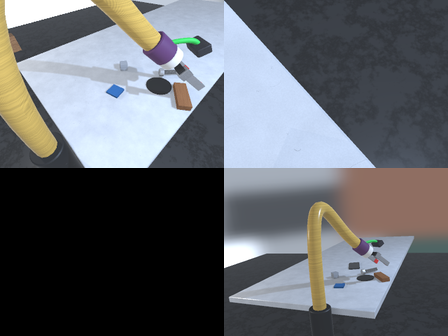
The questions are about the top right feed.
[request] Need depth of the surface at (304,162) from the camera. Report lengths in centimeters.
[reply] The depth is 19.0 centimeters.
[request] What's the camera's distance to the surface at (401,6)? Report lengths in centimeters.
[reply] 144.1 centimeters.
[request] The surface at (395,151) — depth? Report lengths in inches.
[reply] 43.7 inches from the camera.
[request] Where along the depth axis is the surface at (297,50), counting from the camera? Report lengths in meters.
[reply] 1.312 meters.
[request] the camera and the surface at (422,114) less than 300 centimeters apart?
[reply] yes
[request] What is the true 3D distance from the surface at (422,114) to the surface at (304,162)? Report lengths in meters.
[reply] It comes to 1.040 meters.
